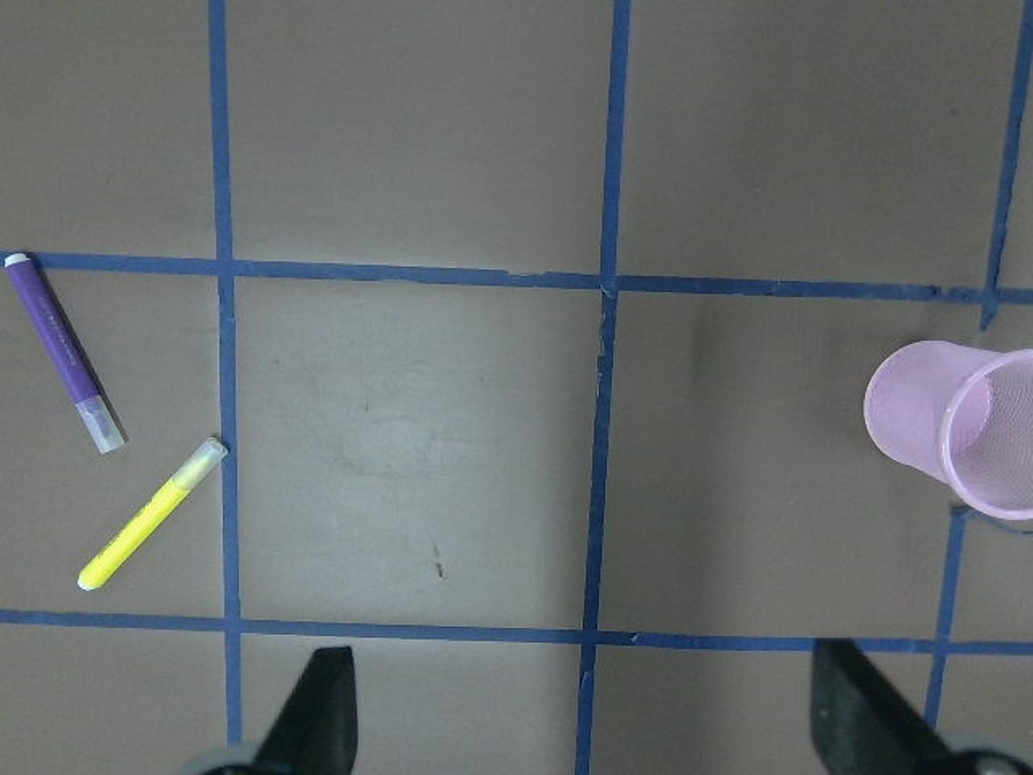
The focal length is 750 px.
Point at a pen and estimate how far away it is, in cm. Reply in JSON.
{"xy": [23, 273], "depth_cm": 46.0}
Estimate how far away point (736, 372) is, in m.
0.480
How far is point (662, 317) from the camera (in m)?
0.475
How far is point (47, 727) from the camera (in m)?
0.519
